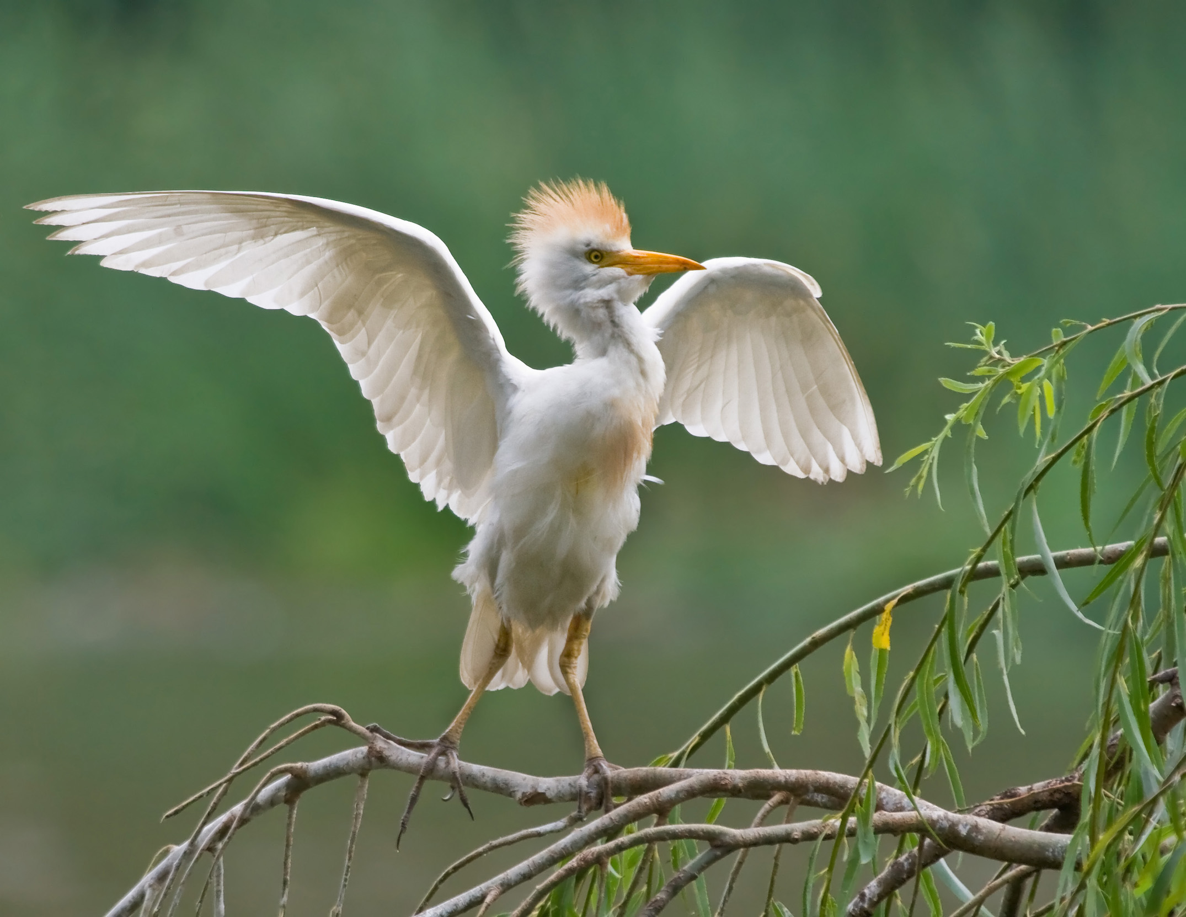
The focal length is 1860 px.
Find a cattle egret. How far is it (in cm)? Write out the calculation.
Location: (504, 405)
Opposite edges: (42, 203), (860, 470)
Size in pixels = sqrt((860 - 42)^2 + (470 - 203)^2) = 860 px
Real size: about 63.7 cm
Distance = focal length * real size / size in pixels = 1860 * 63.7 / 860 = 137.8 cm
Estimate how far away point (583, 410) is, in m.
1.330
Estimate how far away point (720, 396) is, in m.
1.523
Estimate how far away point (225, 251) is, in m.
1.284
